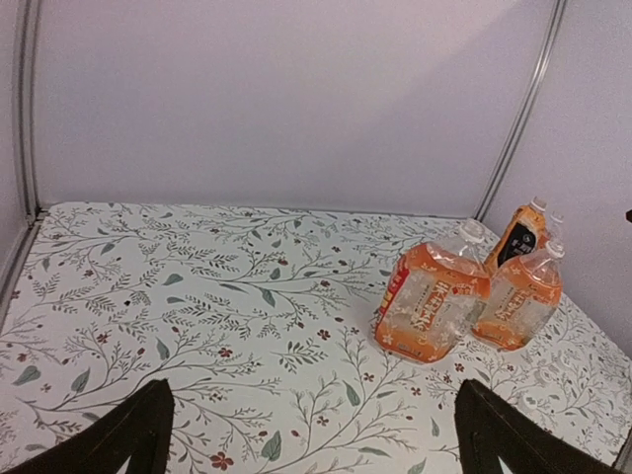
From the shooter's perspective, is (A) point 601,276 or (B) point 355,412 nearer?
(B) point 355,412

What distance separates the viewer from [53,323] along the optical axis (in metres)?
0.29

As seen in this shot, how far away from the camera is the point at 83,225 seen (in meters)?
0.45

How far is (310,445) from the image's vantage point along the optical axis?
0.903 feet

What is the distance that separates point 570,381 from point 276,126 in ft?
2.31

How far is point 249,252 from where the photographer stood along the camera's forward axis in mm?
520

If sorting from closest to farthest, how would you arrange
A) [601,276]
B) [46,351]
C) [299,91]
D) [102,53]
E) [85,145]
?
[46,351]
[102,53]
[85,145]
[299,91]
[601,276]

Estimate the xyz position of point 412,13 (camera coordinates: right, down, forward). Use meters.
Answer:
(0.204, -0.450, 0.570)

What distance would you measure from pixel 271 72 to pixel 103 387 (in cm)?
53.3

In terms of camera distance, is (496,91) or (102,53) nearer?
(102,53)

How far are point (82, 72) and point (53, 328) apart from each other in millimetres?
388

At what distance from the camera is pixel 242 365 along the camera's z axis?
337 millimetres

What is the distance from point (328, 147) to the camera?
0.68m

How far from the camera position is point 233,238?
0.54 metres

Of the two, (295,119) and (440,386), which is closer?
(440,386)

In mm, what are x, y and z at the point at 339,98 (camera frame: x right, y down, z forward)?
(51, -263, 622)

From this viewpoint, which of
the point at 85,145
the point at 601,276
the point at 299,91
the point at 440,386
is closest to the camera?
the point at 440,386

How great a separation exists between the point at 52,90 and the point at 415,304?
2.043ft

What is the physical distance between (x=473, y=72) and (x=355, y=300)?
0.64m

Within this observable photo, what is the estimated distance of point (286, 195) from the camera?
0.69 meters

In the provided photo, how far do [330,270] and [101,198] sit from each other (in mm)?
432

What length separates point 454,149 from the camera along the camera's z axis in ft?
2.70

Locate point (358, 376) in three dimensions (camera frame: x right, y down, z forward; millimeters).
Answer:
(53, 167, 365)
